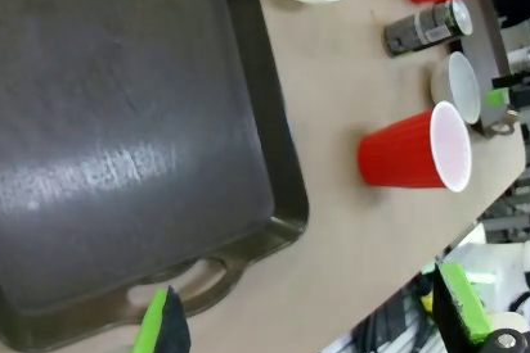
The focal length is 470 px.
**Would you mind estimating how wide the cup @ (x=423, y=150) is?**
I'd say 7.9 cm.

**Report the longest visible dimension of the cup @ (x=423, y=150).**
Best guess, 12.4 cm.

